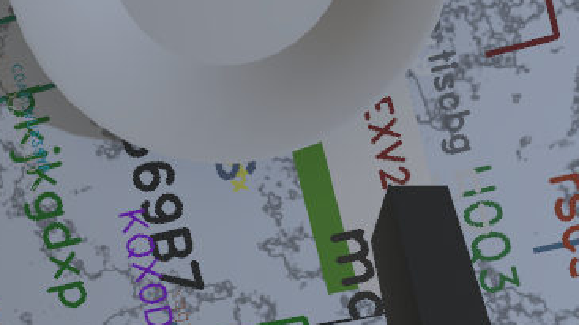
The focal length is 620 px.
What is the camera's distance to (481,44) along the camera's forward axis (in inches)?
8.75

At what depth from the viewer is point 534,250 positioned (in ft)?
0.758

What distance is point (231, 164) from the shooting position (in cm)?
23.1

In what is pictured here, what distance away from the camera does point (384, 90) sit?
0.207 metres

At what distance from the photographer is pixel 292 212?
233mm

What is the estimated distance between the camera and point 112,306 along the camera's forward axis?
9.45 inches

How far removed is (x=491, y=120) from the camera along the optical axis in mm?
226
